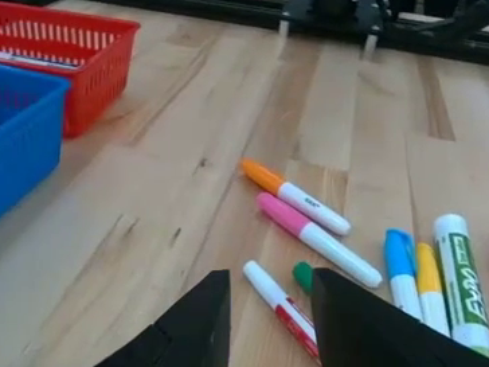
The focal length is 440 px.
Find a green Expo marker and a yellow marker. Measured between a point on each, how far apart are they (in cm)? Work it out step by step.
Green Expo marker: pixel (466, 309), depth ≈ 20.4 cm
Yellow marker: pixel (434, 311), depth ≈ 21.0 cm
Gap in the image plane ≈ 1.3 cm
Depth gap = 21.0 - 20.4 = 0.6 cm
Distance = sqrt(gap in the image plane^2 + depth gap^2) = sqrt(1.3^2 + 0.6^2) = 1.4 cm
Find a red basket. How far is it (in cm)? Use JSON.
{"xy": [85, 42], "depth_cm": 37.2}
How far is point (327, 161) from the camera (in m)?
0.323
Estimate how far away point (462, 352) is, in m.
0.065
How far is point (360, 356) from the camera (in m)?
0.077
